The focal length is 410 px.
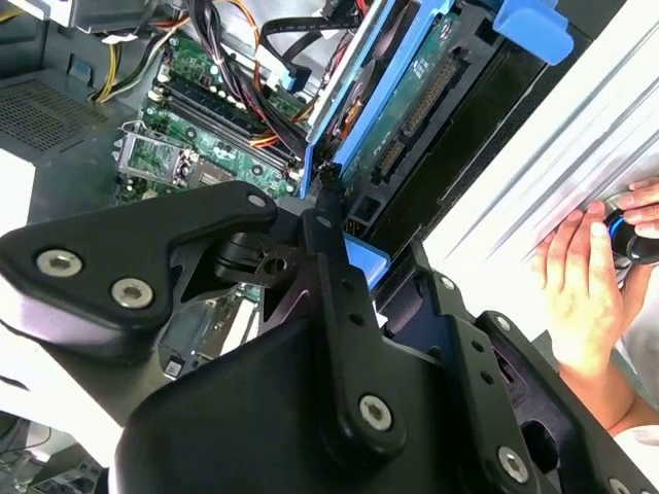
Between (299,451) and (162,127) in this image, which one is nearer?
(299,451)

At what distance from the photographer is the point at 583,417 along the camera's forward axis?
0.091m

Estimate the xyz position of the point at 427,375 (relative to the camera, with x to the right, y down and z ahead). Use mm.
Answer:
(21, 27, 86)

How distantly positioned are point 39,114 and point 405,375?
381mm

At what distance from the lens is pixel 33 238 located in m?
0.067

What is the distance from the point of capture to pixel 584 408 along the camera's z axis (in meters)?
0.094

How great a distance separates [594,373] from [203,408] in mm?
571

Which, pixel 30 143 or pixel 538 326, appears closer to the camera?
pixel 30 143

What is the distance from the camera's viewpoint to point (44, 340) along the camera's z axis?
6.4 centimetres

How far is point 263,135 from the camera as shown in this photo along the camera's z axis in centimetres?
34.2

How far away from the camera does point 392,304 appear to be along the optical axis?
0.136 metres

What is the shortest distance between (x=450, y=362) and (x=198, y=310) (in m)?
0.419

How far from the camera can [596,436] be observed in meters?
0.087

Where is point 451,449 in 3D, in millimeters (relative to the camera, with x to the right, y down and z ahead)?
(22, 37, 73)

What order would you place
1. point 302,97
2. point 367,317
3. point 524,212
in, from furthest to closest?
point 524,212
point 302,97
point 367,317

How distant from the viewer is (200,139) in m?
0.415

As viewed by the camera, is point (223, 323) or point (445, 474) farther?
point (223, 323)

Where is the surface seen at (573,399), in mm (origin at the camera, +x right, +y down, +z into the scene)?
(58, 37, 95)

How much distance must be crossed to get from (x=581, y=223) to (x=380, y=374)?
43.1cm

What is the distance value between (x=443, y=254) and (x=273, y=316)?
396 mm

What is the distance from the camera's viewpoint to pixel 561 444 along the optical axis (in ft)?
0.289

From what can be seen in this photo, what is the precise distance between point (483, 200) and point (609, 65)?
6.28 inches

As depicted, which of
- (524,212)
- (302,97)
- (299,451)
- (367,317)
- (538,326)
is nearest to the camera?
(299,451)
